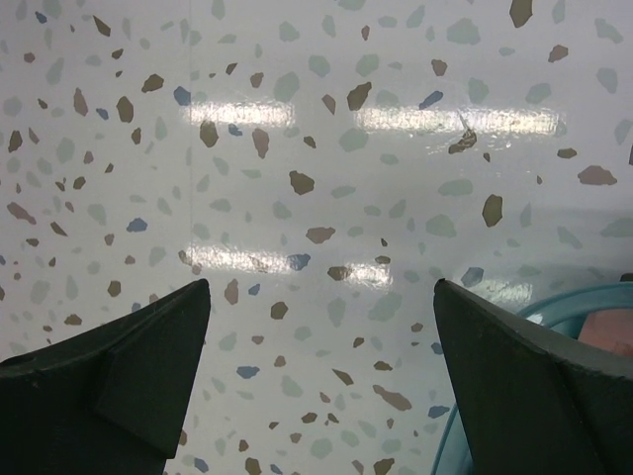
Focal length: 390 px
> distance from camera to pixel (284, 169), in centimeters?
Approx. 27.4 cm
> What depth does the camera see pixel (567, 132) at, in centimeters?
Approx. 23.1 cm
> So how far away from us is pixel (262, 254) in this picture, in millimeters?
Approx. 289 mm
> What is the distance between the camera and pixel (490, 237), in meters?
Approx. 0.252 m
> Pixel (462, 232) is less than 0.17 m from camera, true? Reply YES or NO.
NO
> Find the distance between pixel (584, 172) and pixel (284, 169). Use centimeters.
Approx. 19.0 cm
